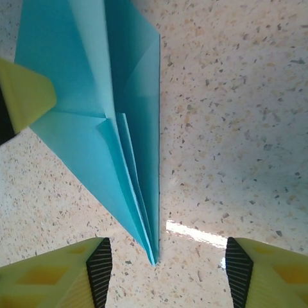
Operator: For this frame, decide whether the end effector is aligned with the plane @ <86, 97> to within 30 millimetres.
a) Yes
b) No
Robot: b)
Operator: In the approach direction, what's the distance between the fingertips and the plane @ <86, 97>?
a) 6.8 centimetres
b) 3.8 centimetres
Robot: a)
